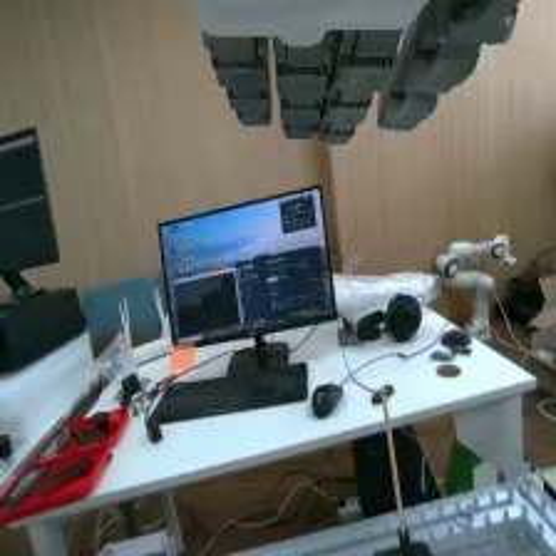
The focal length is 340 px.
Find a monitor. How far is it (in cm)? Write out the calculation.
Pixel: (256, 269)
Endpoints: (164, 279), (329, 255)
Size in the image = sqrt((329 - 164)^2 + (279 - 255)^2) = 167 px
Real size ≈ 52.7 cm
Depth = focal length * real size / size in the image = 340 * 52.7 / 167 = 107.3 cm
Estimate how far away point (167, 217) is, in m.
2.607
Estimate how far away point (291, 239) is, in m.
1.054
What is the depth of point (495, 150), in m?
2.650
